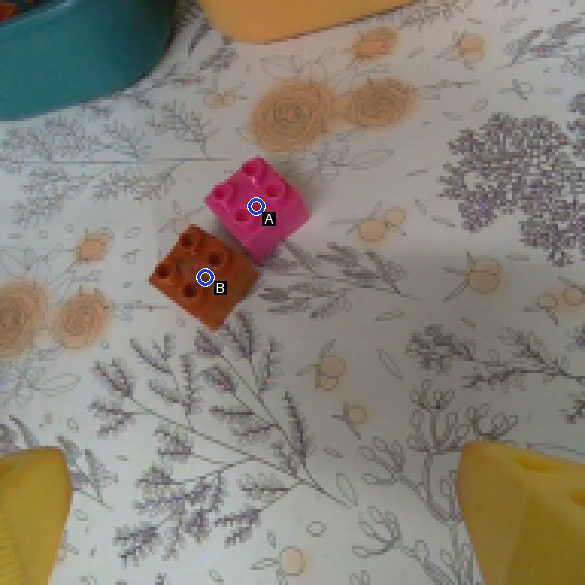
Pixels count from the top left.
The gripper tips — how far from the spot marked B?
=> 4.4 inches
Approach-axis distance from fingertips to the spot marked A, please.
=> 5.1 inches
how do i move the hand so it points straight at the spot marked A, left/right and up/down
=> 0.0 inches left / 0.6 inches up
